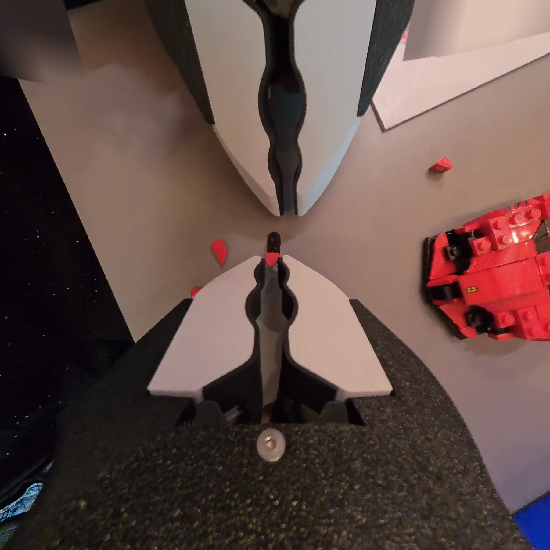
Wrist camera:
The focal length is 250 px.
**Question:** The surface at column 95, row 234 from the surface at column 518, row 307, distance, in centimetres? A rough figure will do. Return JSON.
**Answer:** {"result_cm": 25}

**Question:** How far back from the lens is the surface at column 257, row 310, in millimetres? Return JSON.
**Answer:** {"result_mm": 106}

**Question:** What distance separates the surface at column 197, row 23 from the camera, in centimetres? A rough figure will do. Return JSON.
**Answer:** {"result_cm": 9}

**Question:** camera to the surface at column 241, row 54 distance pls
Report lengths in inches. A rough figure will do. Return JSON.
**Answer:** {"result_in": 4}

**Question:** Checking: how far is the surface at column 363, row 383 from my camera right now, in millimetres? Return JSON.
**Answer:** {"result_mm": 66}

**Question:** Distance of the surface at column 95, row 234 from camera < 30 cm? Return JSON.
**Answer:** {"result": true}

